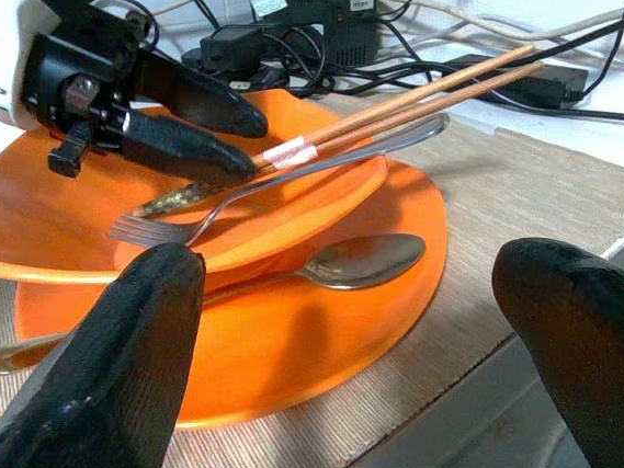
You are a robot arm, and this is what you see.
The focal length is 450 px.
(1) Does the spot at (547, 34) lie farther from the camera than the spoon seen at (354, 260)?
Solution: yes
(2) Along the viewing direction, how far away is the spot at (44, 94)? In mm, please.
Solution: approximately 181 mm
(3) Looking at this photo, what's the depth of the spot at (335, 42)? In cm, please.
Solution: approximately 55.3 cm
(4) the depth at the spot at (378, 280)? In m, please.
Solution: approximately 0.207 m
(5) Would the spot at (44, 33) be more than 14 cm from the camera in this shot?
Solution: yes
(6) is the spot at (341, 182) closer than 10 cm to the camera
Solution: no
